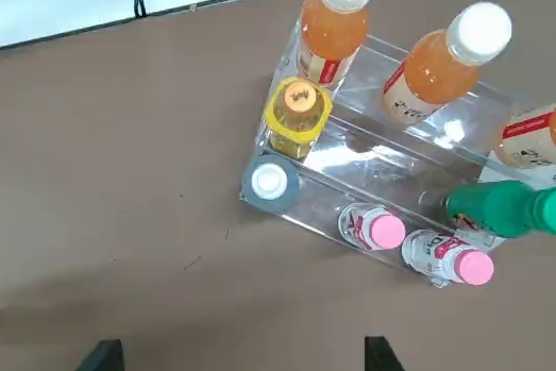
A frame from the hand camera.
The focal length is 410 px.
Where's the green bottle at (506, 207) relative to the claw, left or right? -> Easy: right.
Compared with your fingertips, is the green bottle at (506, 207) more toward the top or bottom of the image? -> The green bottle at (506, 207) is nearer the top of the image than the fingertips.
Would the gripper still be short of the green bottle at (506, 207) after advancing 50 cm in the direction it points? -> Nope.
